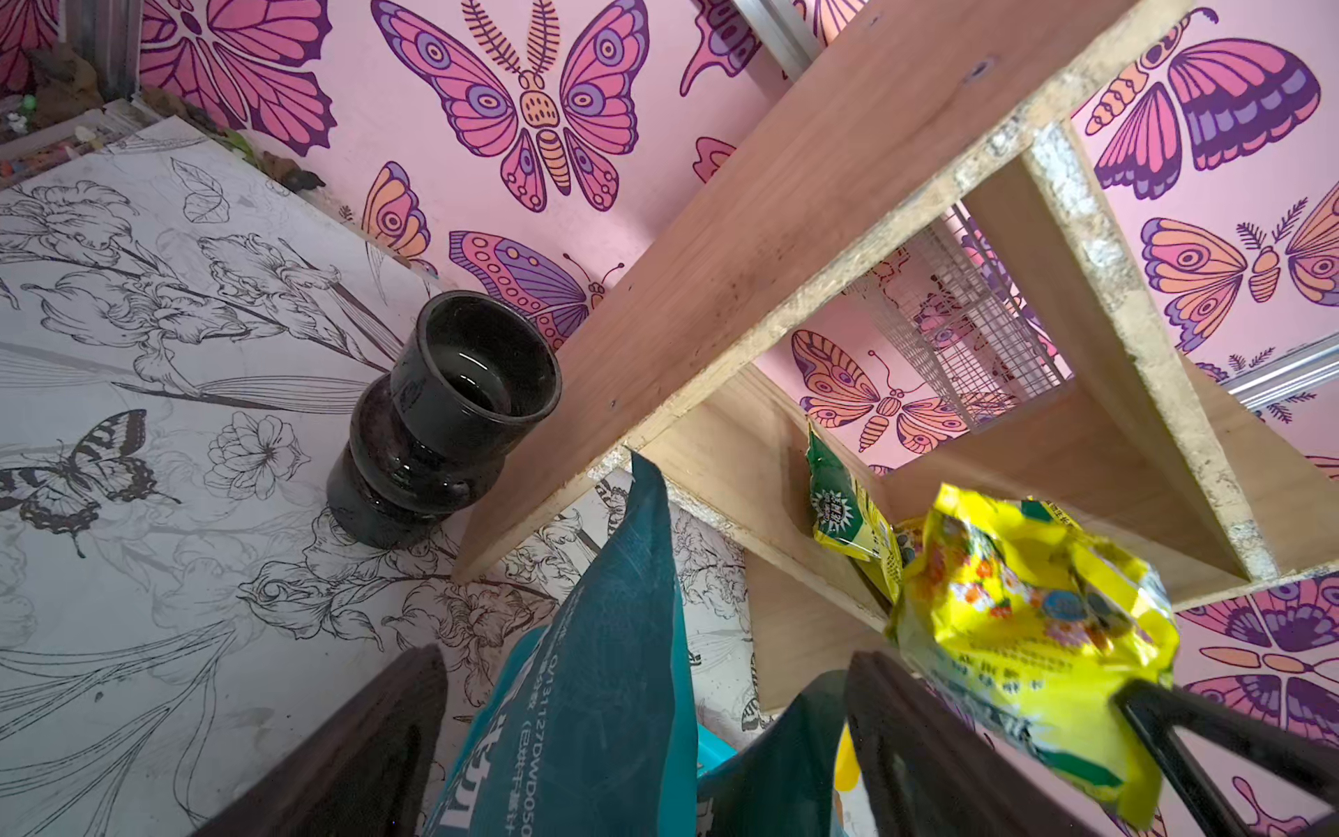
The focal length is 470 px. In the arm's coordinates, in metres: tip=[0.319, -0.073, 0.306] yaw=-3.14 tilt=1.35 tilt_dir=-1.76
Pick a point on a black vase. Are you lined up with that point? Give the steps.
Black vase: pixel (415, 472)
Spot straight below the gripper: (276, 836)
Error right in the picture ≈ -0.025 m (measured in the arm's xy plane; from this camera angle, the point appears right of the landing spot)
Error up in the picture ≈ 0.153 m
Picture right, in the arm's axes = (cos(yaw), sin(yaw)) = (cos(-3.14), sin(-3.14)) = (-1.000, -0.002)
Picture up, in the arm's axes = (-sin(yaw), cos(yaw)) = (0.002, -1.000)
Move = error right · picture right + error up · picture up = -0.025 · (-1.000, -0.002) + 0.153 · (0.002, -1.000) = (0.025, -0.153) m
New position = tip + move = (0.319, -0.073) + (0.025, -0.153) = (0.344, -0.226) m
Distance to move = √(0.025² + (-0.153)²) = 0.155 m
Lined up (within 0.02 m)? 0.155 ≥ 0.02, so no
